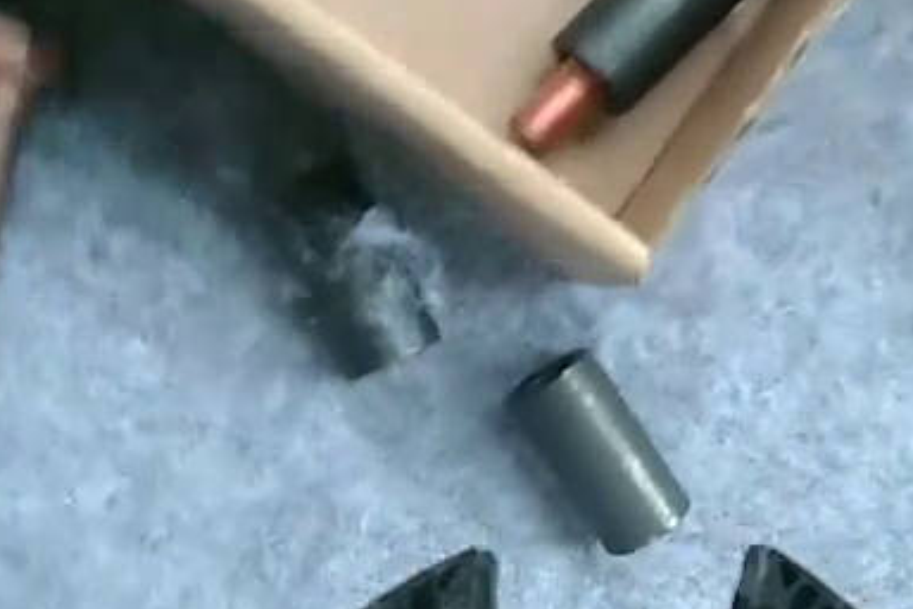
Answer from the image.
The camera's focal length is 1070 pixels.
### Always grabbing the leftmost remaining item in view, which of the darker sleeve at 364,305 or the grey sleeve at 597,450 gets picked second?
The grey sleeve.

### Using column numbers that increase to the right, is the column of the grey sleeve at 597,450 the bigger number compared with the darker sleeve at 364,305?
Yes.

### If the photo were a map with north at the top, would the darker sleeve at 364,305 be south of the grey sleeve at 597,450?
No.

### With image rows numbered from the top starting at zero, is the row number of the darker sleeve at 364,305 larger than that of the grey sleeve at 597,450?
No.

